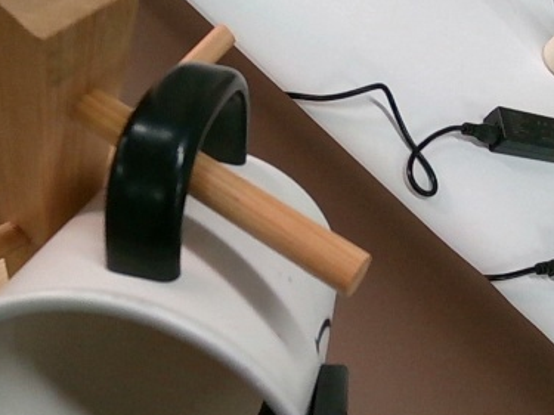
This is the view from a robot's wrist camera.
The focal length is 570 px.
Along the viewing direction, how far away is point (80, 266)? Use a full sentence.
Point (80, 266) is at a depth of 0.127 meters.
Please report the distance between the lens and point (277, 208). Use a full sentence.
The camera is separated from point (277, 208) by 0.114 meters.
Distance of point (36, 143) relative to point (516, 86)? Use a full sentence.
A straight line from point (516, 86) to point (36, 143) would be 0.653 meters long.
